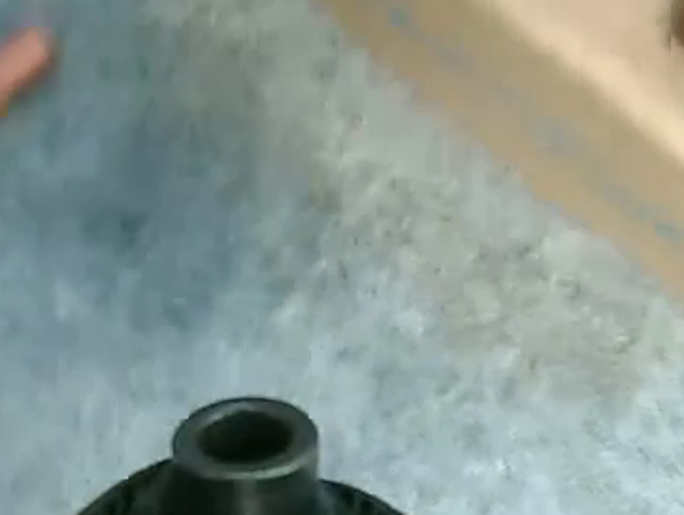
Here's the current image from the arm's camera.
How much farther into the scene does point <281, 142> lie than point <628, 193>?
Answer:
2.4 cm.
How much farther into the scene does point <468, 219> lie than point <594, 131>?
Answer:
3.8 cm.
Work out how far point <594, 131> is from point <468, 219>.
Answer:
4.3 cm.
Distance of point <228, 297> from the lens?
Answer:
17.3 cm.
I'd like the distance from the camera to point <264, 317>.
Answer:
17.4 cm.
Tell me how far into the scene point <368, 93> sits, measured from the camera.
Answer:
18.0 cm.
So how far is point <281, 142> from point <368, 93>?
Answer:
2.1 cm.
